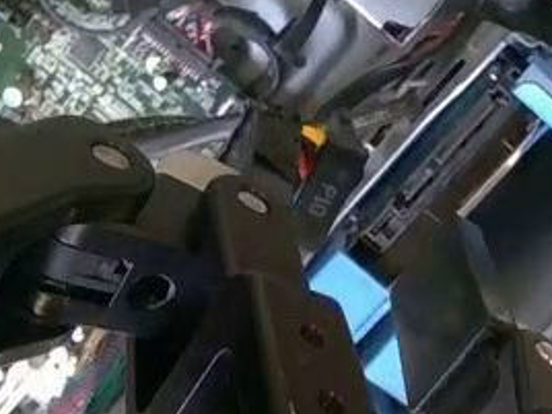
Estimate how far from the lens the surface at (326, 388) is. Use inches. It's roughly 3.2 in from the lens.
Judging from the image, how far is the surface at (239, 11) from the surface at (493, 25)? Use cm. Roughly 13.3 cm.
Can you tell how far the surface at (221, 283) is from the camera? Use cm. Around 10.1 cm.
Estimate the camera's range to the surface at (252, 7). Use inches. Somewhere near 13.5 in.
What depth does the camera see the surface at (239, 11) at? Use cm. I'd estimate 33.5 cm.
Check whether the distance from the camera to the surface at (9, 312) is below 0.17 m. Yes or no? Yes.
